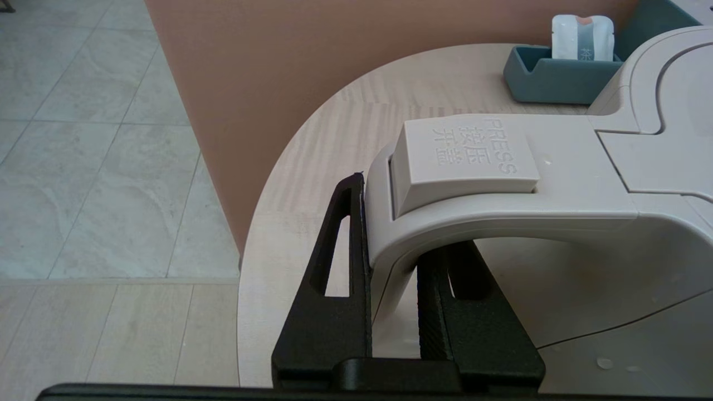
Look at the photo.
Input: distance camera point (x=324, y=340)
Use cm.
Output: The depth is 7.5 centimetres.
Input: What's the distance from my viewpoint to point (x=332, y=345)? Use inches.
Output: It's 2.9 inches away.
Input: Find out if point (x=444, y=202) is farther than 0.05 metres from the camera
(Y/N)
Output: Y
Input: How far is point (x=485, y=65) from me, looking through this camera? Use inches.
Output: Depth: 16.7 inches.
